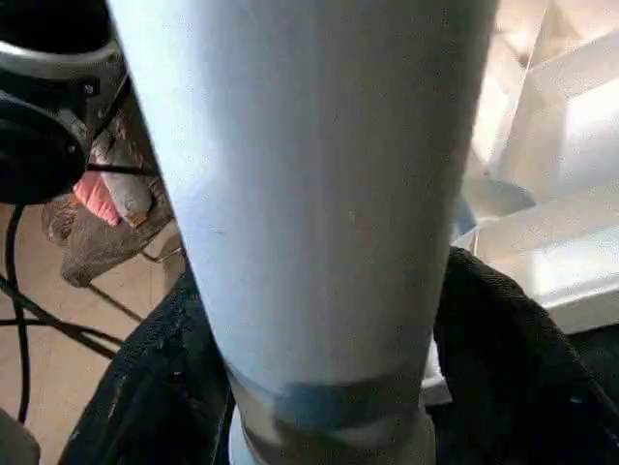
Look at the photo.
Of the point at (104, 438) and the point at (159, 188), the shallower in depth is the point at (104, 438).
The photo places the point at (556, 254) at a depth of 185 millimetres.
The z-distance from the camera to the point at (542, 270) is 184 millimetres.
